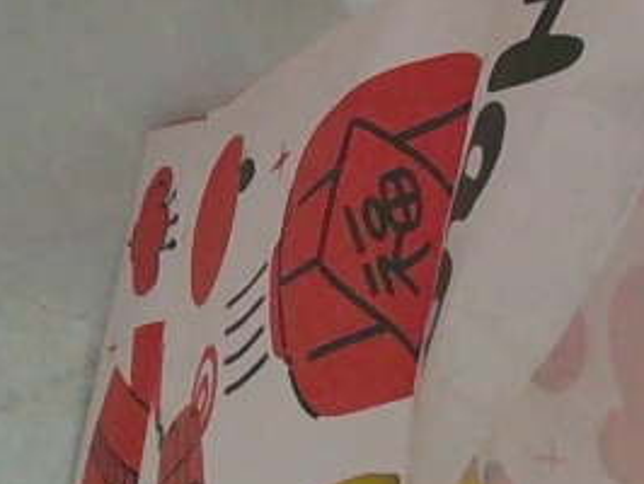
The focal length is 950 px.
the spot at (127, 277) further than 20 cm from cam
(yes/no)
Yes

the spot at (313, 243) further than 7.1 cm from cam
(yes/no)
Yes

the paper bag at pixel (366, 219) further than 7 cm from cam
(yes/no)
Yes

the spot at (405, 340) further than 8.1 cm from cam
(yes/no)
Yes

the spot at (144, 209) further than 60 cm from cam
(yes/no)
No

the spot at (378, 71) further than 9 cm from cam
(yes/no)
Yes

